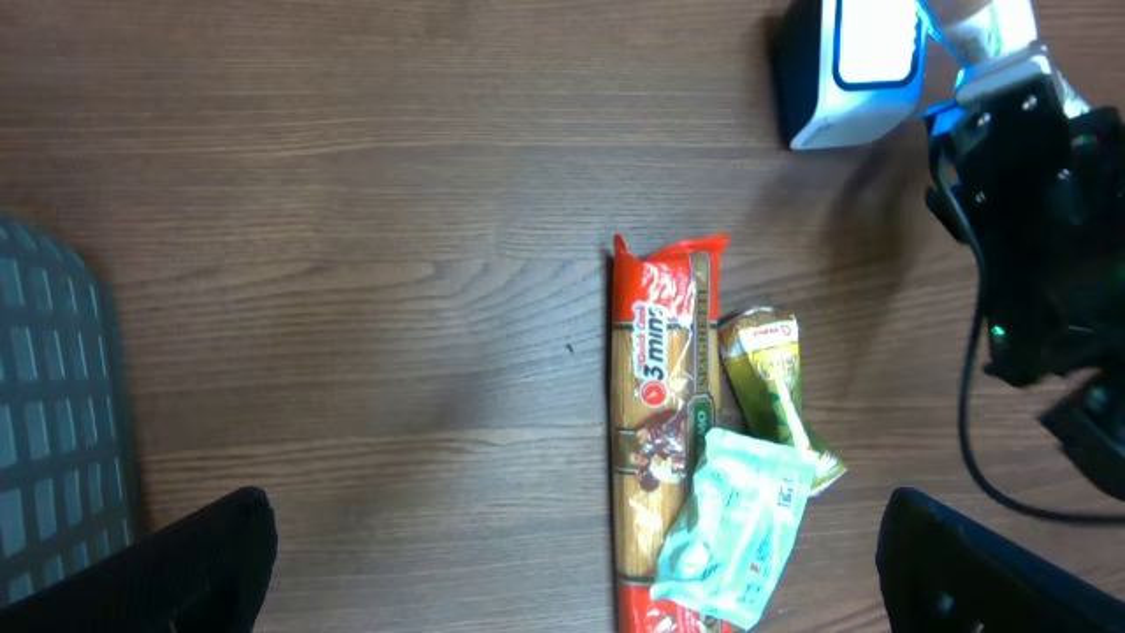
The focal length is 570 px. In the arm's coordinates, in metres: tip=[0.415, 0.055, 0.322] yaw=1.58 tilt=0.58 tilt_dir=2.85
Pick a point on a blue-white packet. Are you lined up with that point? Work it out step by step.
Blue-white packet: at (728, 544)
Where the gripper would land: (475, 406)
Gap right in the picture ≈ 0.168 m
Gap up in the picture ≈ -0.090 m
Picture right, in the arm's axes = (cos(yaw), sin(yaw)) = (cos(1.58), sin(1.58)) = (-0.009, 1.000)
Picture up, in the arm's axes = (-sin(yaw), cos(yaw)) = (-1.000, -0.009)
Move = gap right × picture right + gap up × picture up = 0.168 × (-0.009, 1.000) + (-0.090) × (-1.000, -0.009) = (0.088, 0.169) m
New position = tip + move = (0.415, 0.055) + (0.088, 0.169) = (0.503, 0.224) m
Length of the move = √(0.088² + 0.169²) = 0.191 m
Lined up (within 0.02 m)? 0.191 ≥ 0.02, so no
